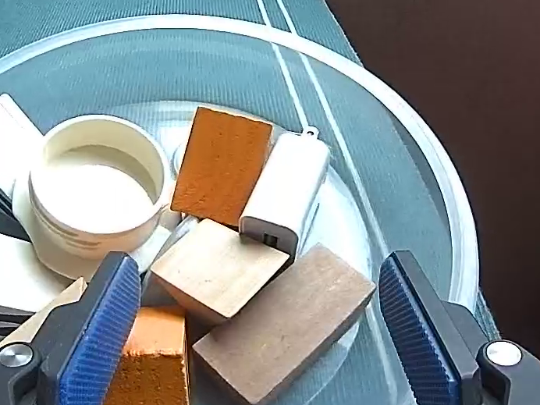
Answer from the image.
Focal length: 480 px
Is the list [the cream flanged cup, the orange block at <227, 146>] already sorted by image x from largest to smallest, with x growing rightward?

no

Which side of the white charger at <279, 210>, right or left as the camera sees it, would you poke so that it slides farther from the cream flanged cup?

left

